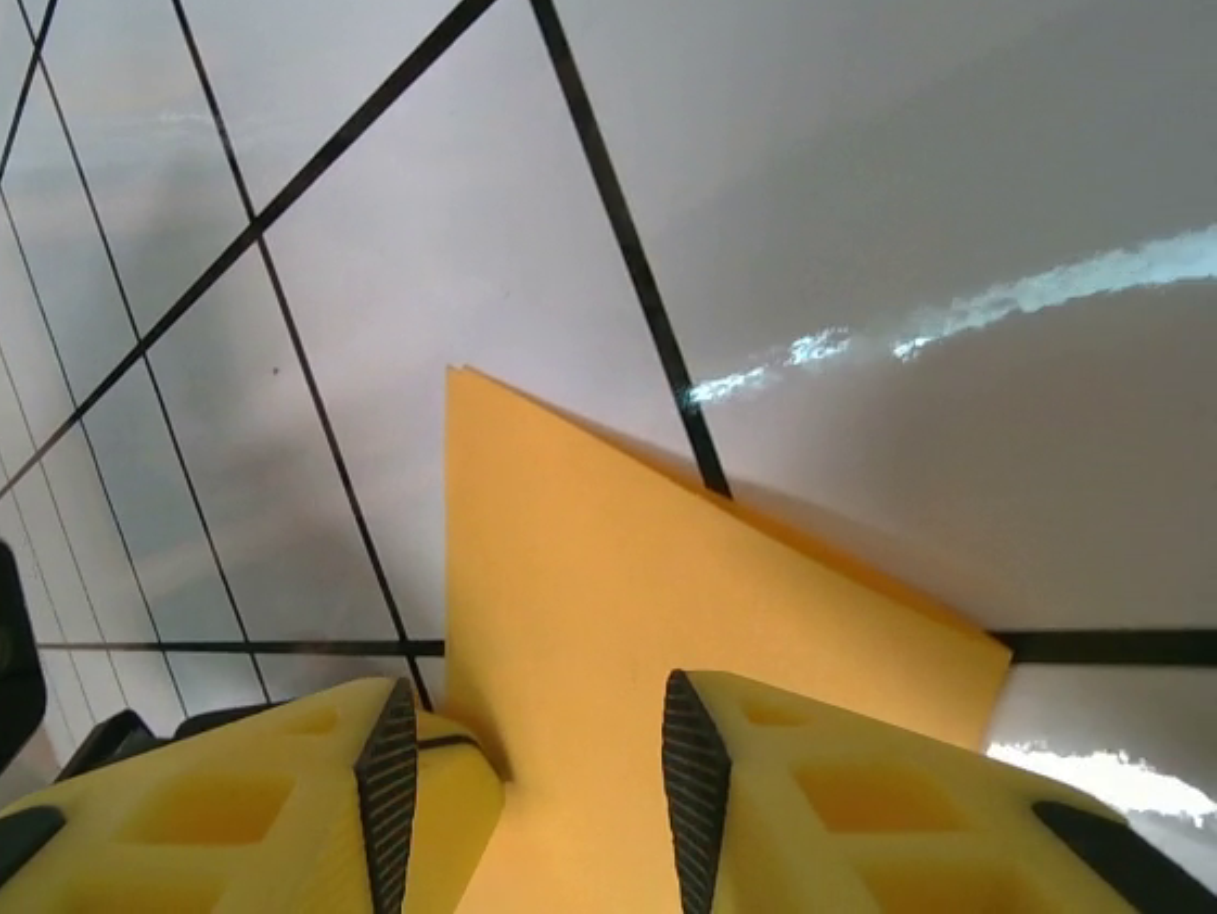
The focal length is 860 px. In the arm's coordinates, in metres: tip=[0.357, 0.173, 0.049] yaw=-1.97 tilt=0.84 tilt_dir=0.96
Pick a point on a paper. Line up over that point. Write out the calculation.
Paper: at (654, 589)
Spot straight below the gripper: (742, 593)
Offset right in the image ≈ -0.015 m
Offset up in the image ≈ -0.005 m
Image right, in the arm's axes = (cos(yaw), sin(yaw)) = (cos(-1.97), sin(-1.97)) = (-0.389, -0.921)
Image up, in the arm's axes = (-sin(yaw), cos(yaw)) = (0.921, -0.389)
Move = offset right × image right + offset up × image up = -0.015 × (-0.389, -0.921) + (-0.005) × (0.921, -0.389) = (0.001, 0.016) m
New position = tip + move = (0.357, 0.173) + (0.001, 0.016) = (0.358, 0.189) m
Length of the move = √(0.001² + 0.016²) = 0.016 m
Already lined up (within 0.02 m)? 0.016 < 0.02, so yes
